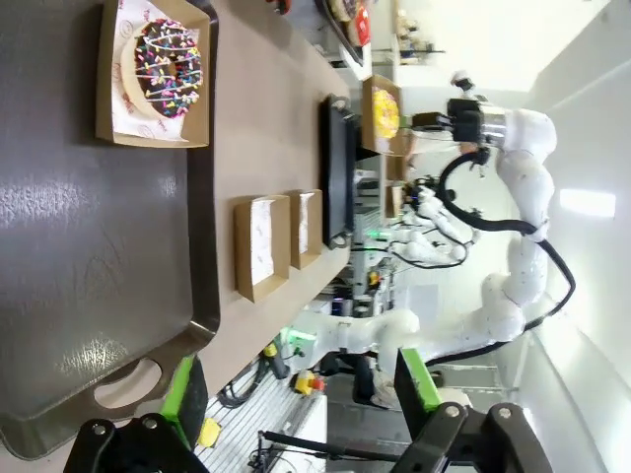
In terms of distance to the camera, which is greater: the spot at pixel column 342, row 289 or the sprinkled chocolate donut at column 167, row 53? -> the spot at pixel column 342, row 289
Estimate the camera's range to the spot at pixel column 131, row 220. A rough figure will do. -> 30 centimetres
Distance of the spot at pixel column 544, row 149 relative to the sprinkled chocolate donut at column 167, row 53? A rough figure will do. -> 70 centimetres
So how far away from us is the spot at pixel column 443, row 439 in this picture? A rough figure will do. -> 8 centimetres
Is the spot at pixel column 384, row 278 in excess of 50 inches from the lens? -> yes
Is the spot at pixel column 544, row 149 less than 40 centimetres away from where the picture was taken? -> no
